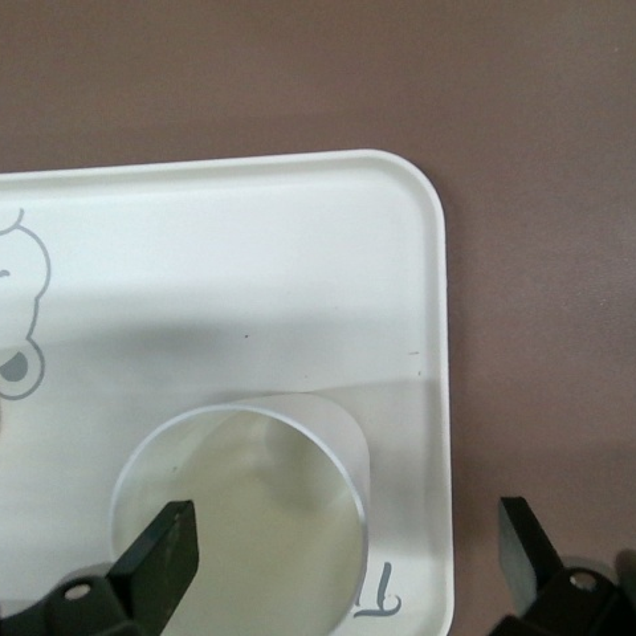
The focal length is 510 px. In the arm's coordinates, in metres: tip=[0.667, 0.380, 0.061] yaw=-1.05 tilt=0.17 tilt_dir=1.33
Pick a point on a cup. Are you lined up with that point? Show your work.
Cup: at (273, 469)
Where the gripper would land: (360, 479)
Offset right in the picture ~ -0.042 m
Offset up in the picture ~ -0.005 m
Picture right, in the arm's axes = (cos(yaw), sin(yaw)) = (cos(-1.05), sin(-1.05)) = (0.498, -0.867)
Picture up, in the arm's axes = (-sin(yaw), cos(yaw)) = (0.867, 0.498)
Move = offset right * picture right + offset up * picture up = -0.042 * (0.498, -0.867) + (-0.005) * (0.867, 0.498) = (-0.025, 0.034) m
Goal = tip + move = (0.667, 0.380) + (-0.025, 0.034) = (0.642, 0.414) m
Length of the move = sqrt((-0.025)**2 + 0.034**2) = 0.042 m
Lined up (within 0.02 m)? 0.042 >= 0.02, so no
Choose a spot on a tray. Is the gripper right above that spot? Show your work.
Tray: at (196, 284)
Where the gripper would land: (360, 479)
Offset right in the picture ~ -0.077 m
Offset up in the picture ~ 0.077 m
Picture right, in the arm's axes = (cos(yaw), sin(yaw)) = (cos(-1.05), sin(-1.05)) = (0.498, -0.867)
Picture up, in the arm's axes = (-sin(yaw), cos(yaw)) = (0.867, 0.498)
Move = offset right * picture right + offset up * picture up = -0.077 * (0.498, -0.867) + 0.077 * (0.867, 0.498) = (0.028, 0.105) m
Goal = tip + move = (0.667, 0.380) + (0.028, 0.105) = (0.695, 0.485) m
Length of the move = sqrt(0.028**2 + 0.105**2) = 0.109 m
Lined up (within 0.02 m)? 0.109 >= 0.02, so no
